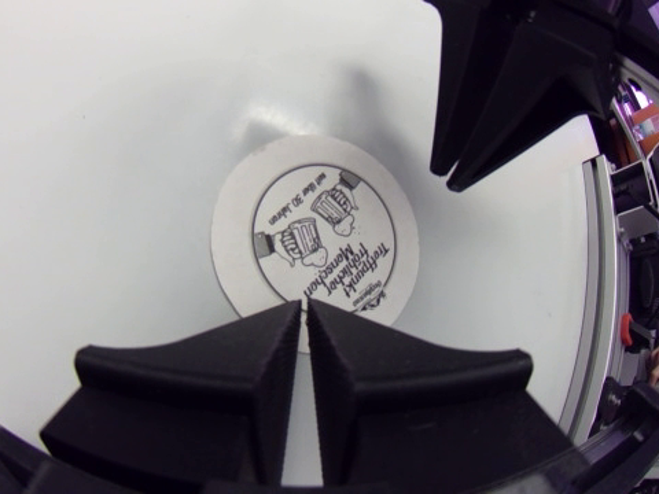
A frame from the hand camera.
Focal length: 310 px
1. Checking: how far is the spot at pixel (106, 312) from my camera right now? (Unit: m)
0.098 m
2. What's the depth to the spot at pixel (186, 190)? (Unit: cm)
11.9 cm
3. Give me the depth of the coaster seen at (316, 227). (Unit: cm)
13.9 cm
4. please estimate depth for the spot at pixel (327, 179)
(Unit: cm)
14.6 cm
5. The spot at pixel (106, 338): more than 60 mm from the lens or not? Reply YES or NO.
YES
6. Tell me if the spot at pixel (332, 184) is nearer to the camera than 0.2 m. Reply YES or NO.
YES
